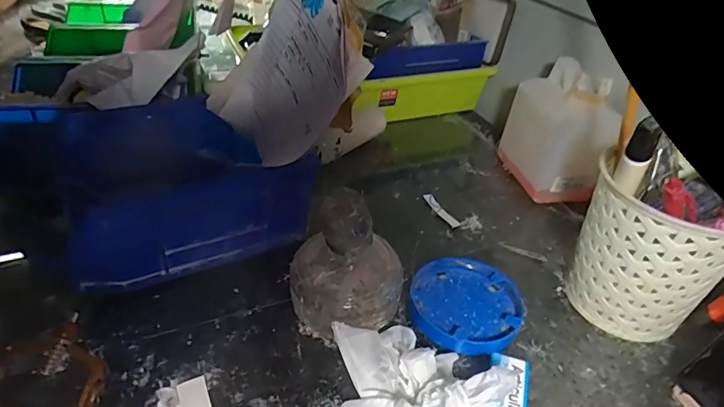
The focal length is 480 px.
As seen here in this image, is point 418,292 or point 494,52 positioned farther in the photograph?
point 494,52

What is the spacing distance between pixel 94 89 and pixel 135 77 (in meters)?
0.051

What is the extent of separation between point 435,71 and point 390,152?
110 millimetres

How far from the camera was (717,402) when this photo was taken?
0.285m

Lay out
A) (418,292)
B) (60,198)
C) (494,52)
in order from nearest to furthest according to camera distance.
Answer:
(418,292) → (60,198) → (494,52)

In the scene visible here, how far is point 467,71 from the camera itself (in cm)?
58.0

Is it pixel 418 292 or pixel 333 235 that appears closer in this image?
pixel 333 235

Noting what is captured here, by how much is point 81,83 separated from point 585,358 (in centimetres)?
44.9

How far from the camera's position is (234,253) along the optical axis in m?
0.377

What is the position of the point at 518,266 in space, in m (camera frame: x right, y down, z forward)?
(0.130, 0.053, 0.398)

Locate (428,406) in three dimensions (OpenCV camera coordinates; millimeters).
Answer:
(37, 111, 263)

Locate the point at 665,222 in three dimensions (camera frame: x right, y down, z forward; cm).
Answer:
(17.8, 1.1, 28.0)

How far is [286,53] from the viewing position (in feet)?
1.093

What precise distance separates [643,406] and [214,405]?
26.4 centimetres

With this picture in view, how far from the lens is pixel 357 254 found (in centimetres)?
30.5

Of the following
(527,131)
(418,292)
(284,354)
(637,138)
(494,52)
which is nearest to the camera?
(637,138)

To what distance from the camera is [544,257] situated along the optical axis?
40.4cm

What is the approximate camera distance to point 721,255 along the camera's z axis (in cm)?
28.3

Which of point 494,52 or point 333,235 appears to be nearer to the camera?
point 333,235

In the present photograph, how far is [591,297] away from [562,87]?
0.204 m

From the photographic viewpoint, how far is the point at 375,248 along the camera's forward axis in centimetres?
31.4

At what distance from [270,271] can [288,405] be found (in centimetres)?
10.9

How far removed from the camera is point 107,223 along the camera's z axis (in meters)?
0.396
